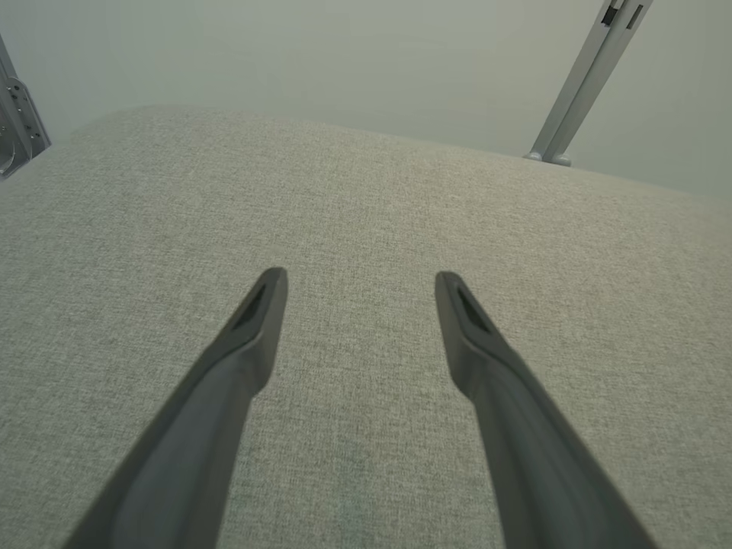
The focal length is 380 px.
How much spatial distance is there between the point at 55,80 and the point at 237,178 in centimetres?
59.3

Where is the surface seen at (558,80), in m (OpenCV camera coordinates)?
(0.309, -0.313, 0.599)

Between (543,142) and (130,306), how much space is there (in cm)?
70.1

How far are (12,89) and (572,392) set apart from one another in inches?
36.19

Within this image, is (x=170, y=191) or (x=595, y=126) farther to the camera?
(x=595, y=126)

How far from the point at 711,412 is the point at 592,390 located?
0.070 meters

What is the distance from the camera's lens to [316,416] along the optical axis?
0.174 m

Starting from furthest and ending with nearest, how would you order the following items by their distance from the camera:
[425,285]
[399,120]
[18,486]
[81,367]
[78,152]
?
[399,120] → [78,152] → [425,285] → [81,367] → [18,486]

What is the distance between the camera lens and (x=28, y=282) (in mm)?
198

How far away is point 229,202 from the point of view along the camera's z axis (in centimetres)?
26.5

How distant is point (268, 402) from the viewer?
17.5 centimetres

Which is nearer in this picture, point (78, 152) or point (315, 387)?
point (315, 387)

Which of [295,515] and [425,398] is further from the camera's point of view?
[425,398]

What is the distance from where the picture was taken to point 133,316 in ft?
0.631

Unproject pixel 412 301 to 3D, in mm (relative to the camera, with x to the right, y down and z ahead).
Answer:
(28, 17, 227)

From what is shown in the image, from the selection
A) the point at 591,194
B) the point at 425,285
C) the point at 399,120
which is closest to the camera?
the point at 425,285

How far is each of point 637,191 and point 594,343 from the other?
231 mm

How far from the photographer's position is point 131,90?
0.602m

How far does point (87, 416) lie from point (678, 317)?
1.134 ft

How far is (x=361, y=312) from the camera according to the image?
21.6 cm

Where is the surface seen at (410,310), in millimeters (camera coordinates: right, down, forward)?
(26, 22, 222)

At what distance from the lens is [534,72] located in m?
0.586

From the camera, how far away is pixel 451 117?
2.071 feet
